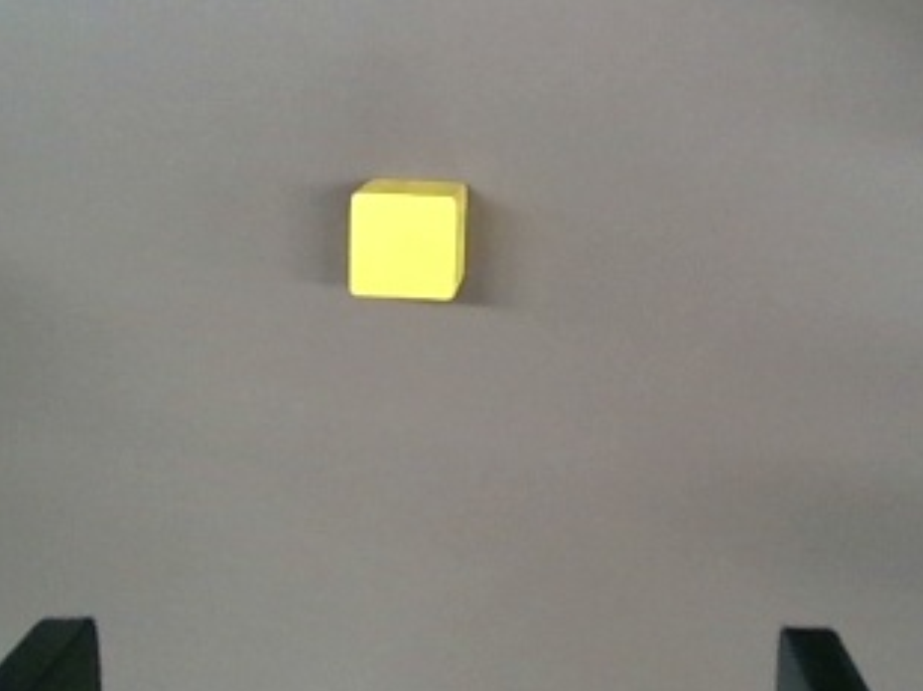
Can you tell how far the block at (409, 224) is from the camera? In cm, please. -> 53.5
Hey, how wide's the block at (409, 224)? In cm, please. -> 5.3
